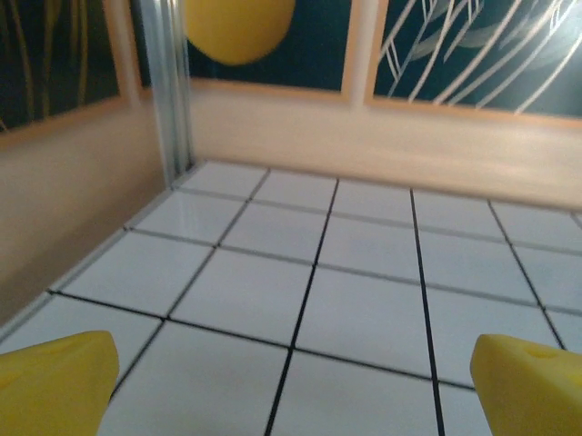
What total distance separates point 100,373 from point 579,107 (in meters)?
0.54

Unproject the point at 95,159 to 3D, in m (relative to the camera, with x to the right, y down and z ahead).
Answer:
(-0.216, -0.068, 0.399)

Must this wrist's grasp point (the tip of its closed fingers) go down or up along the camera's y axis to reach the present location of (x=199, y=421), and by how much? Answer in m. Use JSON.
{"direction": "down", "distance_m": 0.084}

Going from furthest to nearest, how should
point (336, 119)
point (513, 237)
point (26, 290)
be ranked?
point (336, 119), point (513, 237), point (26, 290)

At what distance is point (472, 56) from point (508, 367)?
0.44 meters

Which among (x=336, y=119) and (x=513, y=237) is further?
(x=336, y=119)

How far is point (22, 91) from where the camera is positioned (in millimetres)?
306

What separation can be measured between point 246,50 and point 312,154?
164 millimetres

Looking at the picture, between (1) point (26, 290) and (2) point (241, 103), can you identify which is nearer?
(1) point (26, 290)

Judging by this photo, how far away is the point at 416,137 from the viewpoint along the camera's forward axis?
0.48 metres

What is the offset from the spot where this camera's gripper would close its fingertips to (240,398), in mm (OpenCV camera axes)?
(-32, 77, 130)

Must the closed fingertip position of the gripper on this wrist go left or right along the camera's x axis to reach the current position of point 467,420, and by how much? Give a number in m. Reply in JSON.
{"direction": "right", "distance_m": 0.108}

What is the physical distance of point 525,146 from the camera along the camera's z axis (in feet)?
1.48

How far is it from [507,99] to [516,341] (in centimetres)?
44.3

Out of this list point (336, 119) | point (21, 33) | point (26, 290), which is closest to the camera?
point (21, 33)

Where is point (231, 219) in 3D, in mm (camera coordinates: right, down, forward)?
(-65, -1, 403)

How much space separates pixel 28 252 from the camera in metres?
0.33

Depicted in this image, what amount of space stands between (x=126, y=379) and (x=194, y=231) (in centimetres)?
17.6

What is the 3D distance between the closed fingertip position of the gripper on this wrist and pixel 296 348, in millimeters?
175

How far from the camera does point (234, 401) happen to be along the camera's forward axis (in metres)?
0.22

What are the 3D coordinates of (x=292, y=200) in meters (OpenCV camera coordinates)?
(0.004, -0.025, 0.449)

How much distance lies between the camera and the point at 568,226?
1.399 ft

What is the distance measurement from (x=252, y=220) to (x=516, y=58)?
356 millimetres

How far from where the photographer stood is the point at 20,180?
314 mm

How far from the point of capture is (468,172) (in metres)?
0.48

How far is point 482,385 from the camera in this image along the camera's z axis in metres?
0.09

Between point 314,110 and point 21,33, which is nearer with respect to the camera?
point 21,33
